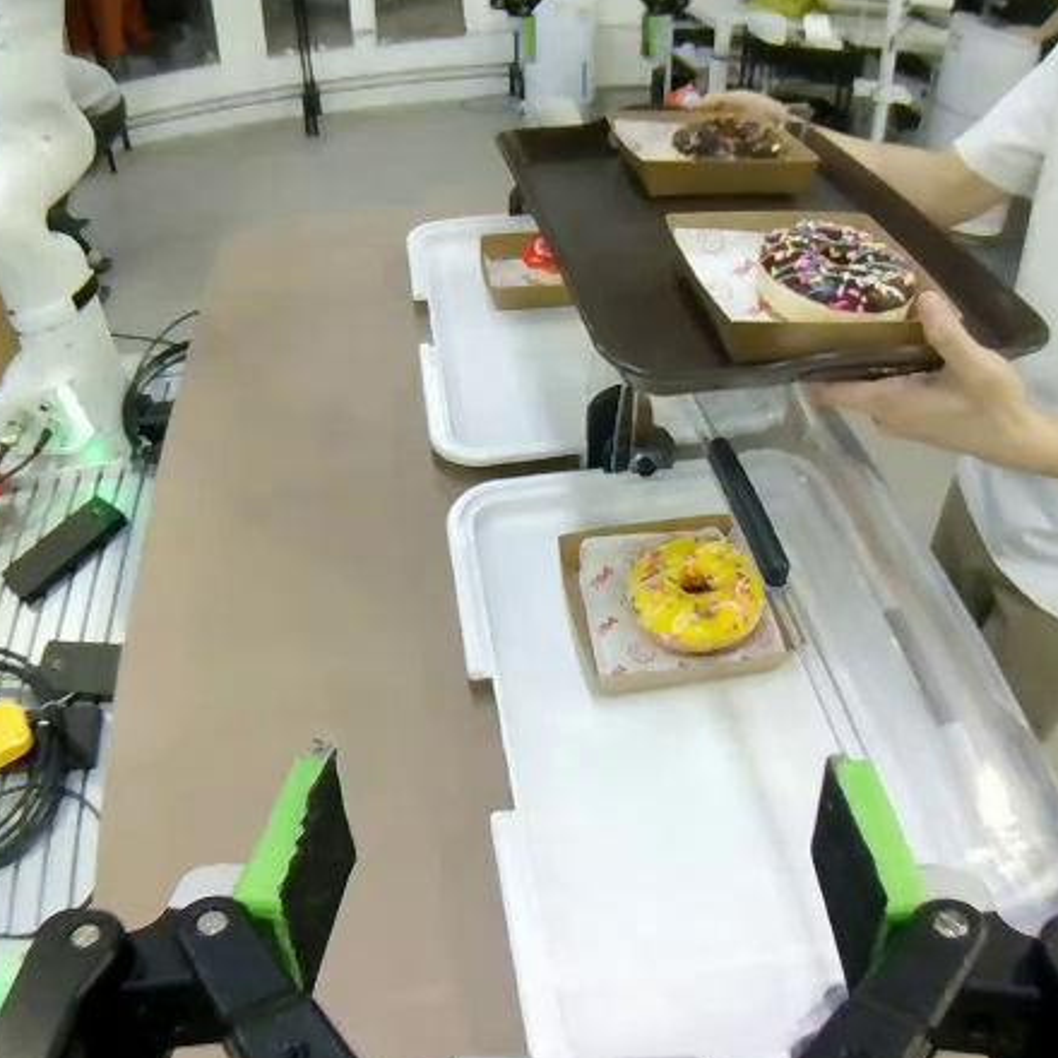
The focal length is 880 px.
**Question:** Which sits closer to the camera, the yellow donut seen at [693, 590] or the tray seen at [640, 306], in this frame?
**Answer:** The tray.

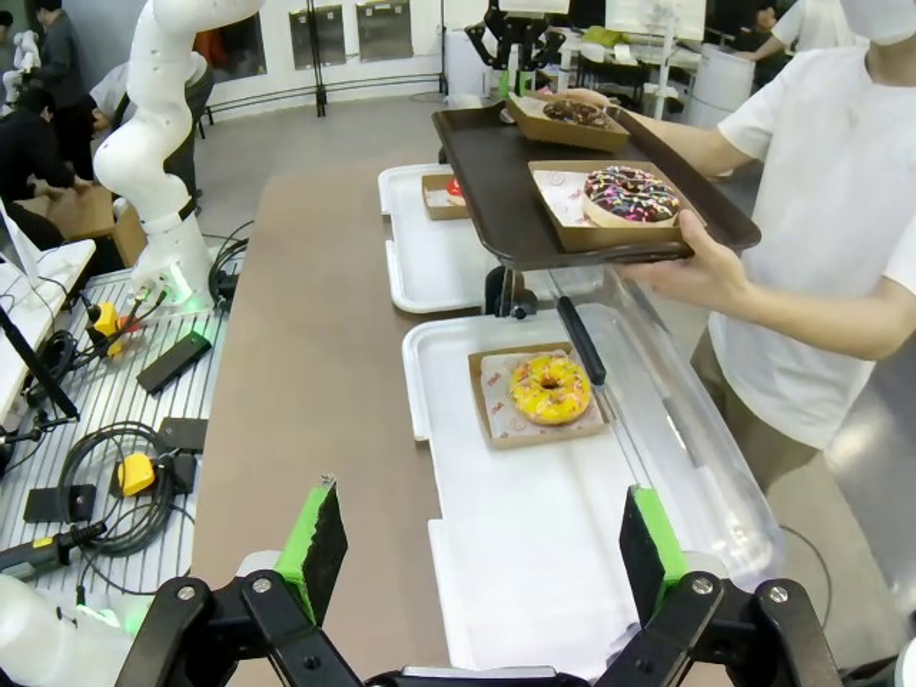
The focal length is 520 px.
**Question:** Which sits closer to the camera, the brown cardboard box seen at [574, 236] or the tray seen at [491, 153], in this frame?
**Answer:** The brown cardboard box.

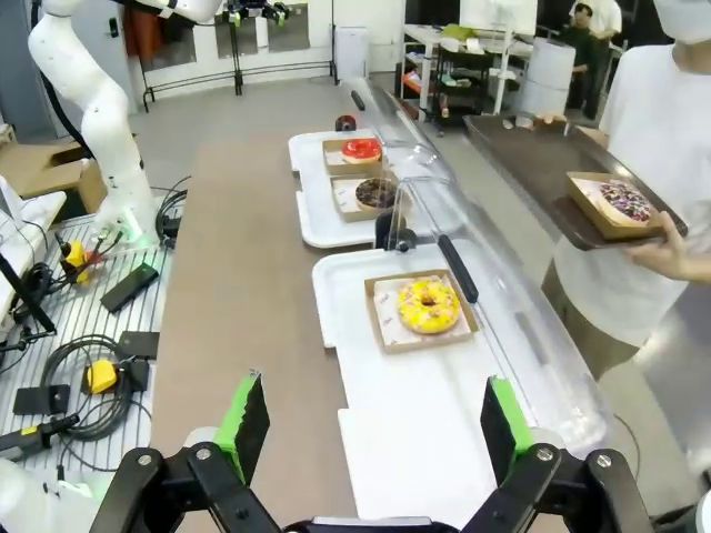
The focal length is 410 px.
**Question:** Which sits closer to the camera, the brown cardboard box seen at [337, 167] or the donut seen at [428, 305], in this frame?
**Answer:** The donut.

